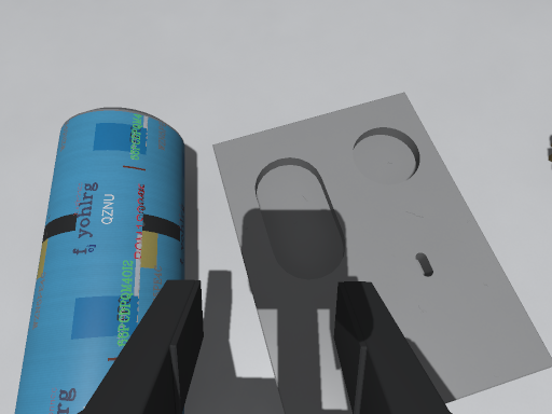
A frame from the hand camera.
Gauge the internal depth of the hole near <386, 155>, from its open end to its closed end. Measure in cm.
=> about 0.6 cm
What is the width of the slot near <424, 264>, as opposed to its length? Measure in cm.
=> about 0.4 cm
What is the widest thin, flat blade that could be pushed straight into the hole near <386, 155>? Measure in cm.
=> about 2.9 cm
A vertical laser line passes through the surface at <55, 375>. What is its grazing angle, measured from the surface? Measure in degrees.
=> about 83°
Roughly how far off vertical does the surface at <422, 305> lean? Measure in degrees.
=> about 90°
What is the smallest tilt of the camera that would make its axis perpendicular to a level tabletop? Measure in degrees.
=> about 23°
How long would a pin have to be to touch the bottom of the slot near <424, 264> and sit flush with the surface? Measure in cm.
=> about 0.9 cm
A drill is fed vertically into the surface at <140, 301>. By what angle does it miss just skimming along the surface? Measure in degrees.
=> about 46°
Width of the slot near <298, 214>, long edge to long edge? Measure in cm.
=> about 2.9 cm
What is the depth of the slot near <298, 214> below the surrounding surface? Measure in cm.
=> about 0.7 cm
